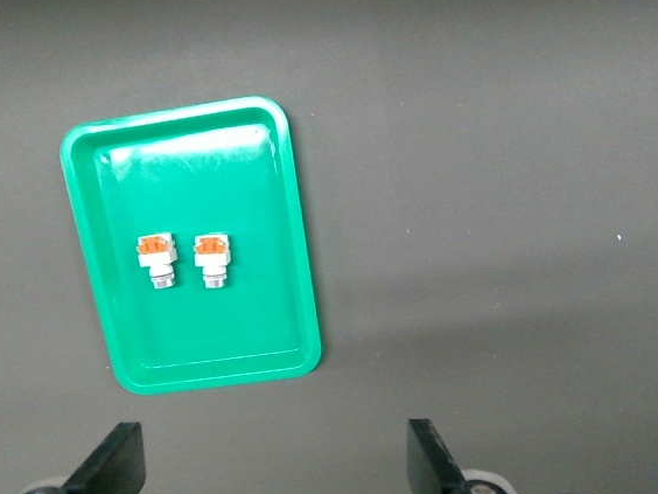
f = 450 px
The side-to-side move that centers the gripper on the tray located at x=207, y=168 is 0.107 m to the left.
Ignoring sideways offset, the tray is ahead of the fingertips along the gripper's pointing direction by 0.386 m.
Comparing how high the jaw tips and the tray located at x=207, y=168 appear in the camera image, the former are lower.
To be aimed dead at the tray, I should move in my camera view up.
